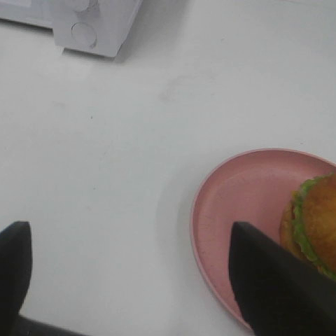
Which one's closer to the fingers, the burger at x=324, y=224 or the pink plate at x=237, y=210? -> The burger
